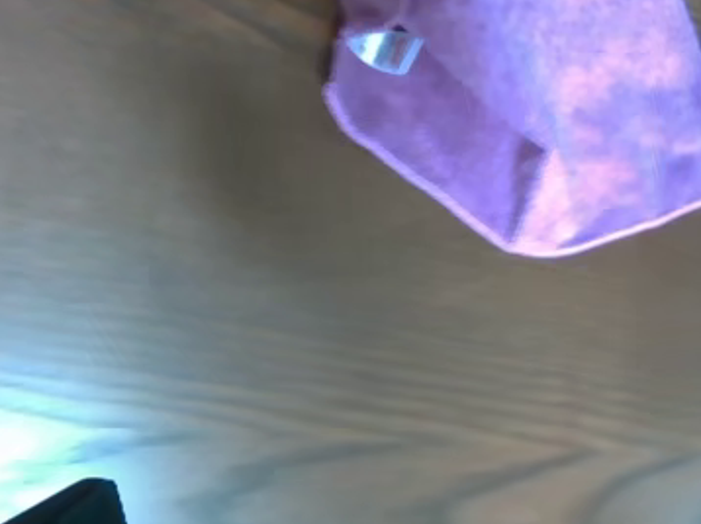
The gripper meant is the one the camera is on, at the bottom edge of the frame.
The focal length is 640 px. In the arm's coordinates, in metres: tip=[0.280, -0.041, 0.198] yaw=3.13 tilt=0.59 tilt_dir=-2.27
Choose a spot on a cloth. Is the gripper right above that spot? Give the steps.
Cloth: at (545, 124)
Going straight down, the gripper lands at: (220, 346)
Error right in the picture ≈ 0.144 m
Error up in the picture ≈ 0.108 m
Picture right, in the arm's axes = (cos(yaw), sin(yaw)) = (cos(3.13), sin(3.13)) = (-1.000, 0.012)
Picture up, in the arm's axes = (-sin(yaw), cos(yaw)) = (-0.012, -1.000)
Move = error right * picture right + error up * picture up = 0.144 * (-1.000, 0.012) + 0.108 * (-0.012, -1.000) = (-0.145, -0.106) m
New position = tip + move = (0.280, -0.041) + (-0.145, -0.106) = (0.135, -0.147) m
Distance to move = sqrt((-0.145)^2 + (-0.106)^2) = 0.180 m
Lined up (within 0.02 m)? 0.180 >= 0.02, so no
